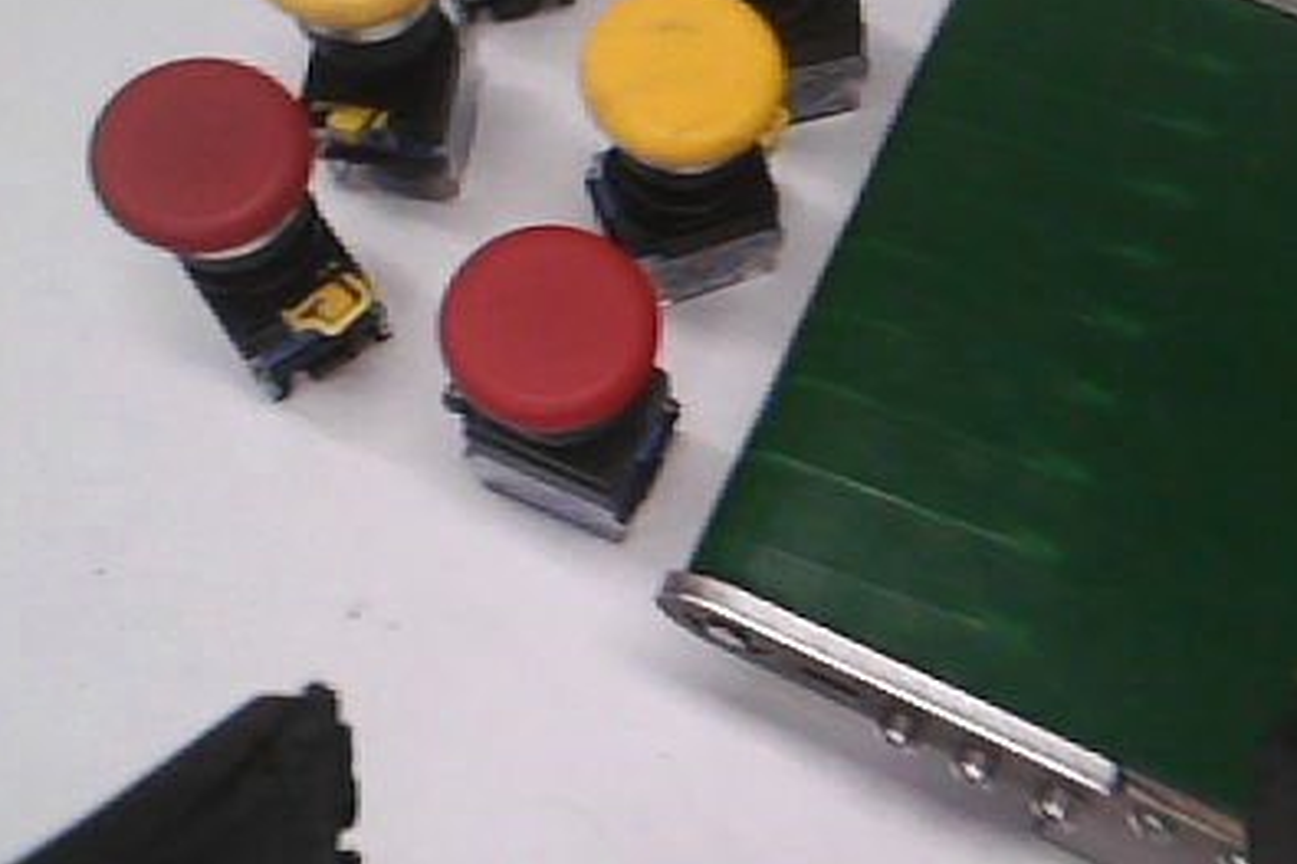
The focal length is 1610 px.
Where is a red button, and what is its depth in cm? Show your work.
Position in the image: (205, 139)
Opposite edges: (93, 157), (310, 157)
Span in the image = 310 - 93 = 217 px
Actual span ~ 3.7 cm
Depth = focal length * actual span / span in the image = 1610 * 3.7 / 217 = 27.5 cm
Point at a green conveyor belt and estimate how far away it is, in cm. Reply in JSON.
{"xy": [1236, 353], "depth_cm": 29.3}
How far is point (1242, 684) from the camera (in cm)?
27.2
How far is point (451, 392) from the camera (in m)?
0.308
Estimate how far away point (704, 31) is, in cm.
30.1
